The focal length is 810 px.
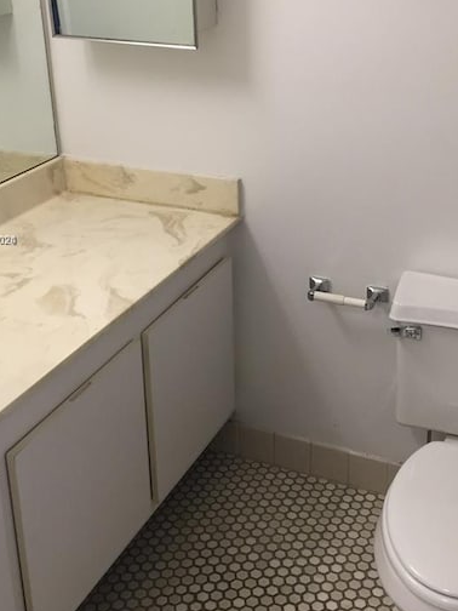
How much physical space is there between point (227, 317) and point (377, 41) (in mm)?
829

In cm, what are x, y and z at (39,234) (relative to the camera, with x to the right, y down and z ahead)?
(-48, -18, 205)

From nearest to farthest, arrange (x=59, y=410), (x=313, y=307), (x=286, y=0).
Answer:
(x=59, y=410), (x=286, y=0), (x=313, y=307)

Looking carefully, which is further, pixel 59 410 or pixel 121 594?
pixel 121 594

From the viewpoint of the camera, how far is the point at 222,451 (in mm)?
2521

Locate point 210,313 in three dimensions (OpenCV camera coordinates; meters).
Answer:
(-0.05, 0.02, 2.11)

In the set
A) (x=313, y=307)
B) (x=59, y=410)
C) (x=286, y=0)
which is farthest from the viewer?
(x=313, y=307)

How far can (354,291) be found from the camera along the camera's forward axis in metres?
2.11

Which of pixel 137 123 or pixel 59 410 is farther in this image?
pixel 137 123

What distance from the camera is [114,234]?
6.69ft

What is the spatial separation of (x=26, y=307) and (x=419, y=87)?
3.25 feet

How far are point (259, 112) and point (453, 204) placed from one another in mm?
522

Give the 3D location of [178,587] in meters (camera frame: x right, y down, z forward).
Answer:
(-0.12, 0.69, 2.07)

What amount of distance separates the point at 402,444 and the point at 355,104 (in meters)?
0.94

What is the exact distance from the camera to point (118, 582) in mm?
2093

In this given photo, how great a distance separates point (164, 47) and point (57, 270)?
1.94ft

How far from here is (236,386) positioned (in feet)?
7.90

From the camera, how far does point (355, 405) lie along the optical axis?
7.40ft

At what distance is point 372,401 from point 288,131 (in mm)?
770

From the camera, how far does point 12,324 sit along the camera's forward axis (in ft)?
5.35

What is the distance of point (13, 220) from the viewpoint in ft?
6.98

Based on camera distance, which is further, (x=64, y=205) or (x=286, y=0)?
(x=64, y=205)

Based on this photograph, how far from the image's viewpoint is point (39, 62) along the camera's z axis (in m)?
2.13
